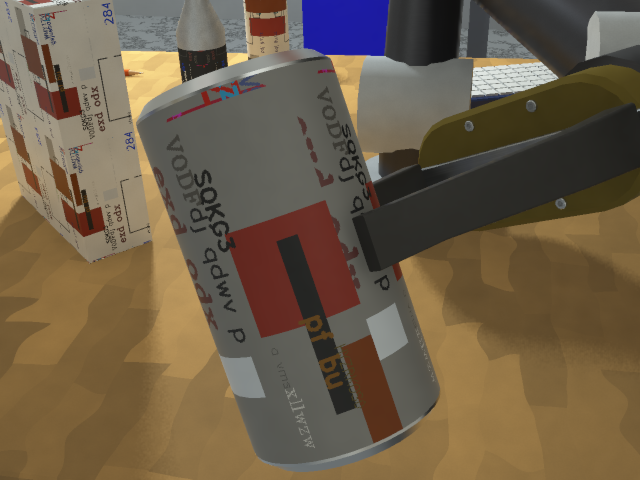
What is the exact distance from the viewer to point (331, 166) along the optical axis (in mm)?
210

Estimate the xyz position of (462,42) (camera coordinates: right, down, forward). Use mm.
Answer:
(780, -1081, 3930)

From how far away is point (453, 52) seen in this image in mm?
616

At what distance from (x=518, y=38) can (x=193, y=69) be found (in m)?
0.436

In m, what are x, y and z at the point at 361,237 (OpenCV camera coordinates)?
(0.012, -0.001, 0.211)

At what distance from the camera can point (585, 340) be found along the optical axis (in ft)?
1.638

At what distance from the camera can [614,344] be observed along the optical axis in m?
0.495

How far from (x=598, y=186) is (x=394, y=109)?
331mm

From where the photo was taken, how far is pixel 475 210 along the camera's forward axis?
226 millimetres

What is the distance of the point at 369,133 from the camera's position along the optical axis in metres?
0.614

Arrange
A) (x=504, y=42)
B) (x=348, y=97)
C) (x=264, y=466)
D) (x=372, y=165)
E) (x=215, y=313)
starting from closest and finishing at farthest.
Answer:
1. (x=215, y=313)
2. (x=264, y=466)
3. (x=372, y=165)
4. (x=348, y=97)
5. (x=504, y=42)

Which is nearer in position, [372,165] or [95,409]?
[95,409]

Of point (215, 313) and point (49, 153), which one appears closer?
point (215, 313)

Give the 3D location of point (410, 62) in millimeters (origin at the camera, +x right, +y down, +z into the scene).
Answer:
(76, -150, 606)

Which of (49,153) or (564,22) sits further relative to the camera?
(49,153)

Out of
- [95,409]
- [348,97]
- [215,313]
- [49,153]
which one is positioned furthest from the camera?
[348,97]

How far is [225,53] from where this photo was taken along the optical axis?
2.734 feet

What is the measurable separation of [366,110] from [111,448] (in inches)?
13.20

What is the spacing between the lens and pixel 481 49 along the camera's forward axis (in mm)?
3404

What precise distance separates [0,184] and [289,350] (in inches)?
25.26

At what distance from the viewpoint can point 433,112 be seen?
23.31 inches

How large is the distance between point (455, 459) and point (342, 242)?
24.6cm

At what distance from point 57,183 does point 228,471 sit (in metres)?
0.315
